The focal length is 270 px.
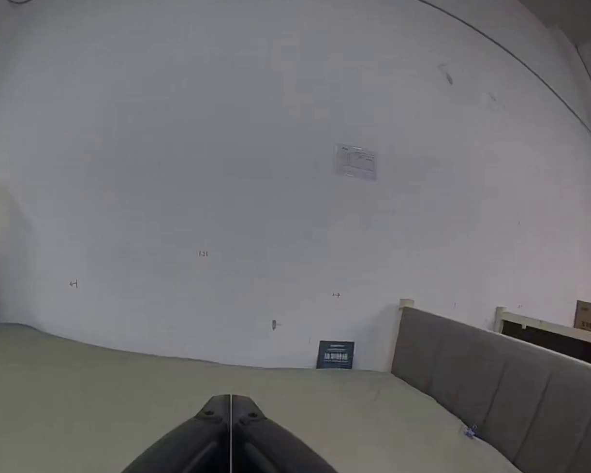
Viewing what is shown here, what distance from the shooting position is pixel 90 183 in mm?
1041

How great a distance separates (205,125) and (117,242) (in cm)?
67.5

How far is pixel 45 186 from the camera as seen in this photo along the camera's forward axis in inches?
38.80

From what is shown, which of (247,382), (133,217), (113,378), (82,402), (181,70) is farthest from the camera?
(181,70)

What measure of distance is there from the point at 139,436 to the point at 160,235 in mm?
839

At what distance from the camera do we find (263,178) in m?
1.207

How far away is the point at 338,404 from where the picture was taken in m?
0.787

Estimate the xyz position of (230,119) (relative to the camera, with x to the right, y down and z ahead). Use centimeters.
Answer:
(-27.7, -55.5, 120.3)

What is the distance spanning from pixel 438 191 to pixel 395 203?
294 mm

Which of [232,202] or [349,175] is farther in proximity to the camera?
[349,175]

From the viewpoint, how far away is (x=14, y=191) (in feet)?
3.082

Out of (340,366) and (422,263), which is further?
(422,263)

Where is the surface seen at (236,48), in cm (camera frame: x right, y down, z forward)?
(-25.0, -101.5, 124.7)

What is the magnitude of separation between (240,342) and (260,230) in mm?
495

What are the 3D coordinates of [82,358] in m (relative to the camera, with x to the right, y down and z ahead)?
(-0.808, 0.458, 0.760)

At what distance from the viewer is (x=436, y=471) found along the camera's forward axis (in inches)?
16.82

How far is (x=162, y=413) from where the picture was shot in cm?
56.6

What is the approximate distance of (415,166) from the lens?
4.475ft

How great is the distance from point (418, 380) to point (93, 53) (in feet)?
7.600

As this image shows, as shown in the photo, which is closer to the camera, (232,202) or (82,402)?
(82,402)

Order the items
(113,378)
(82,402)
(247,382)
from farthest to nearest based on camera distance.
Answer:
(247,382), (113,378), (82,402)

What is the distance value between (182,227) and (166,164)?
1.006 feet

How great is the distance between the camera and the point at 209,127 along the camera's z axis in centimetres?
118.0
